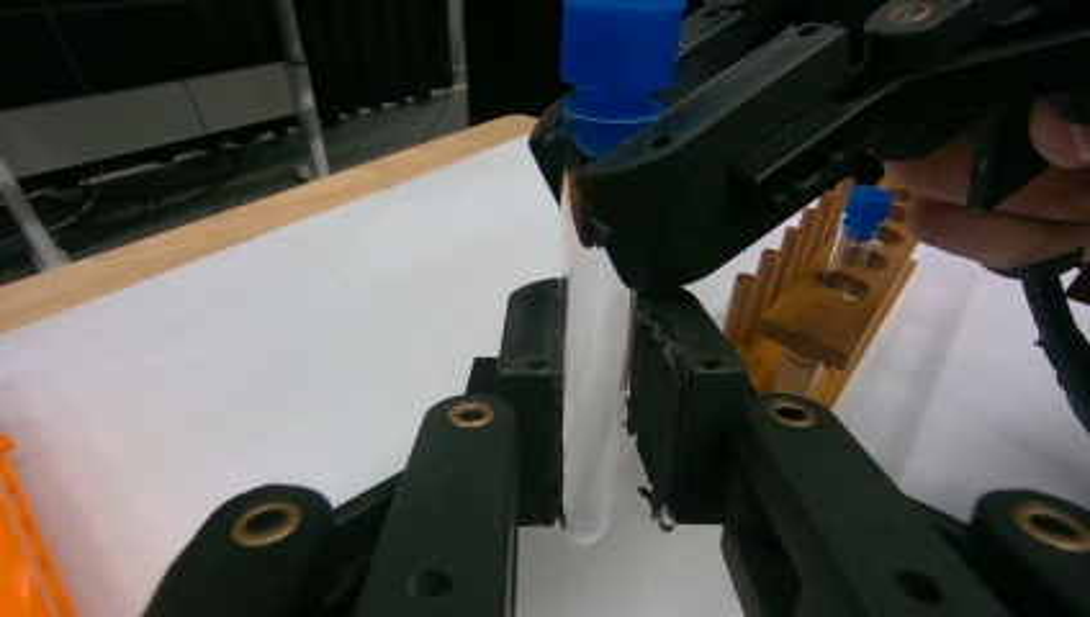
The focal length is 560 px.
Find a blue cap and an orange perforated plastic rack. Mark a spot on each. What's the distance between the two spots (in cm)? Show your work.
Blue cap: at (867, 206), depth ≈ 22.3 cm
Orange perforated plastic rack: at (32, 590), depth ≈ 19.5 cm
Gap across the image ≈ 33.9 cm
Depth gap = 22.3 - 19.5 = 2.8 cm
Straight-line distance = sqrt(gap across the image^2 + depth gap^2) = sqrt(33.9^2 + 2.8^2) = 34.0 cm
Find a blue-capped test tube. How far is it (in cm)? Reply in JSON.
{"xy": [623, 32], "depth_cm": 6.3}
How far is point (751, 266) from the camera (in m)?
0.413
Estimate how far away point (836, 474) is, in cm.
6.1
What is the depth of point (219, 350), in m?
0.318
